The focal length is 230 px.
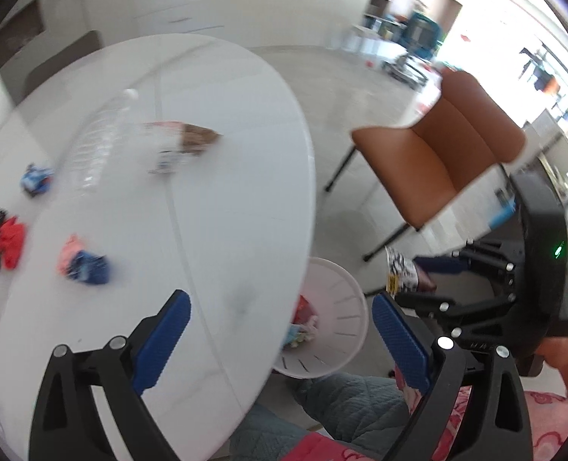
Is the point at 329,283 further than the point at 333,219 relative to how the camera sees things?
No

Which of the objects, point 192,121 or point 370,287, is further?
point 370,287

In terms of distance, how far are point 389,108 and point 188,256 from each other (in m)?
2.150

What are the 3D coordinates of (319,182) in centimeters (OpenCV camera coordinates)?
(19.2, -25.9, 124.3)

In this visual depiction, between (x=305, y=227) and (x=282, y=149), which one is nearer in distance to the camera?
(x=305, y=227)

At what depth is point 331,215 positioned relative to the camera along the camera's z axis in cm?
116.9

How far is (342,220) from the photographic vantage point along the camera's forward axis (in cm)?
116.8

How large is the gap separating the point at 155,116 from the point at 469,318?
0.477 meters

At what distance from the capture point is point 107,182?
257 mm

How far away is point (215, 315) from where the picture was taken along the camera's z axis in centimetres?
21.6

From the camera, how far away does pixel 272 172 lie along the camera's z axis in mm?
294

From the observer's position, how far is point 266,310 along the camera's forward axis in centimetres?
22.6

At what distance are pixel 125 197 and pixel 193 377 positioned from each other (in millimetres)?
233

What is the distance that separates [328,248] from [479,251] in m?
0.922

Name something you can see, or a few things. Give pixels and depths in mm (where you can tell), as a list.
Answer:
- white bin (338,328): 537 mm
- blue-and-pink crumpled scrap (84,263): 183 mm
- white table (217,198): 269 mm
- orange chair (437,151): 841 mm
- clear bottle (95,145)

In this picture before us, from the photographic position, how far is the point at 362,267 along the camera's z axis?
3.545 feet

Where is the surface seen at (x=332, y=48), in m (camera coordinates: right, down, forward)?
(0.575, -2.147, 2.098)

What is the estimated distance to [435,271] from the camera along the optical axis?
19.6 centimetres
